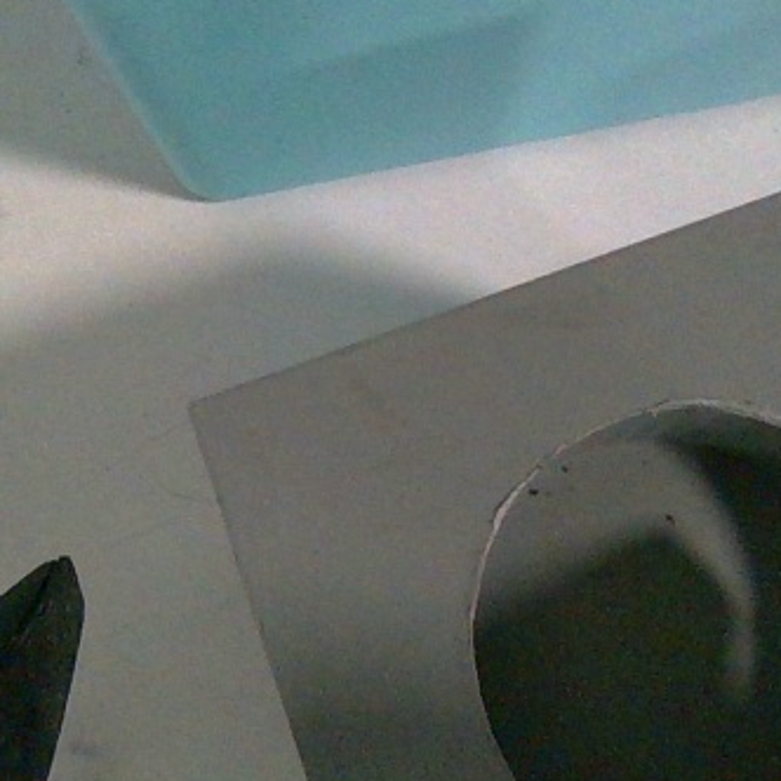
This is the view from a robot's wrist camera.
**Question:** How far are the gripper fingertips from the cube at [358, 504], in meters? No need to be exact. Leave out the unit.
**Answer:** 0.01

